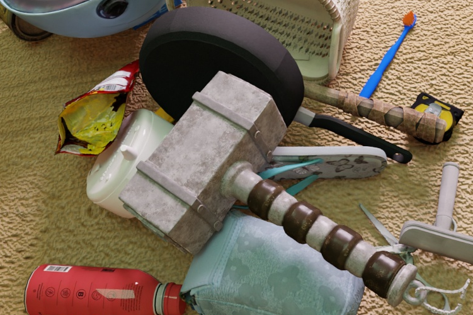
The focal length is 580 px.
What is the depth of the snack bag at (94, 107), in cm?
74.1
